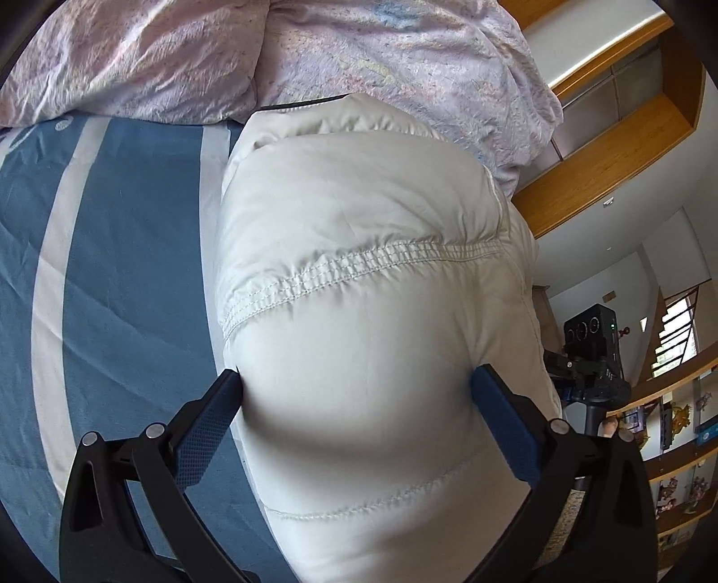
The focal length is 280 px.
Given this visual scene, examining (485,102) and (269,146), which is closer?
(269,146)

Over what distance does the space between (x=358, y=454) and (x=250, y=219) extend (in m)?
0.11

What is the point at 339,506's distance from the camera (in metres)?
0.08

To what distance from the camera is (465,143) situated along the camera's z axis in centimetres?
32.8

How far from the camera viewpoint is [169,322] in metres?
0.14

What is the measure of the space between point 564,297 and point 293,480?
13.713ft

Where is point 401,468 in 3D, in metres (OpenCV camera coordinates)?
(0.016, 0.068, 0.089)

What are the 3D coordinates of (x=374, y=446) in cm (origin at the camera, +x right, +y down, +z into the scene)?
(0.6, 5.7, 9.0)

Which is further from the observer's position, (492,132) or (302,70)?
(492,132)

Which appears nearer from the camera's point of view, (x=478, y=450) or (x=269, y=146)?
(x=478, y=450)

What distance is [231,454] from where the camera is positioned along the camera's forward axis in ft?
0.41

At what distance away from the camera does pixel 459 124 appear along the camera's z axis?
0.973ft

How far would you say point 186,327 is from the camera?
0.14 m

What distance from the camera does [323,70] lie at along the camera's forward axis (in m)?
0.22

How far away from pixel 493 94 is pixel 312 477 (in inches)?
17.38

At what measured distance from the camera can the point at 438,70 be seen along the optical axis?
24.7 cm

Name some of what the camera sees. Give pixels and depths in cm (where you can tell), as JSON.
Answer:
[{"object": "blue-and-white striped bedsheet", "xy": [120, 268], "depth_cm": 12.8}, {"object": "crumpled pink floral duvet", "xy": [313, 49]}, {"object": "wooden shelves", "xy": [673, 453]}, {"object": "white puffer jacket", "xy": [359, 278], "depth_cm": 10.3}]
